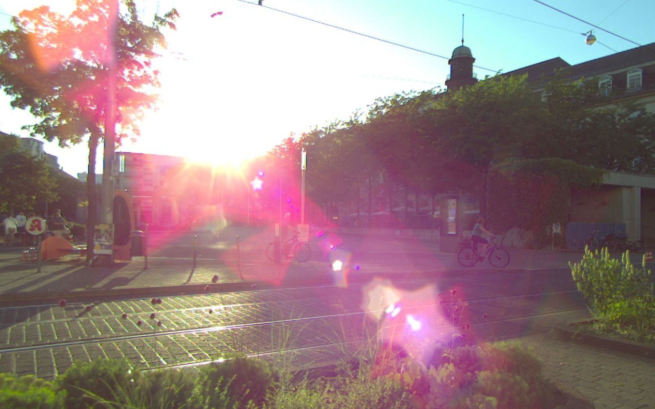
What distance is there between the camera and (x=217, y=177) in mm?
72937

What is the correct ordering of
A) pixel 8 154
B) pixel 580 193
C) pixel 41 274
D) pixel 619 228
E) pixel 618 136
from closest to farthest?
1. pixel 41 274
2. pixel 8 154
3. pixel 619 228
4. pixel 580 193
5. pixel 618 136

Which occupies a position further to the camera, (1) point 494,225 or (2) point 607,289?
(1) point 494,225

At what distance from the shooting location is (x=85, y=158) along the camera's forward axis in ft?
50.6

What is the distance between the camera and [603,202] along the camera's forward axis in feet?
108

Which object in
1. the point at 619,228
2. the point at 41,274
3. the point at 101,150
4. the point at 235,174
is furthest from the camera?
the point at 235,174

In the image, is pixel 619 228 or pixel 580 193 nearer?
pixel 619 228

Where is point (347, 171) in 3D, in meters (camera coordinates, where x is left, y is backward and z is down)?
(-1.94, -47.81, -3.19)

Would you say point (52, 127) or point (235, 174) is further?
point (235, 174)

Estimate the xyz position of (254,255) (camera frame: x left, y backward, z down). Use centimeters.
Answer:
(298, -1904, 199)

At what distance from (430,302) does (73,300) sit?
640 cm

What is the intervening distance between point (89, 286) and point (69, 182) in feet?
228

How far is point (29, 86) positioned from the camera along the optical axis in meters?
13.3

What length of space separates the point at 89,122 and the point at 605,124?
38.5 metres

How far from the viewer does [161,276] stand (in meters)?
11.8

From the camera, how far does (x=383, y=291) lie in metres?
9.86

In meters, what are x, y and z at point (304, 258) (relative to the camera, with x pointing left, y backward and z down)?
(0.90, -17.86, 1.96)

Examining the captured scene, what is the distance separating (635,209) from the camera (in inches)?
1583

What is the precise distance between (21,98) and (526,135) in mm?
29129

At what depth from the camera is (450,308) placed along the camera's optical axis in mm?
8047

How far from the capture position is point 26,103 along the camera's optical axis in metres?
16.4

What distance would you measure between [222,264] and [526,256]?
14041 mm

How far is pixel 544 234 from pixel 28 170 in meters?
31.2
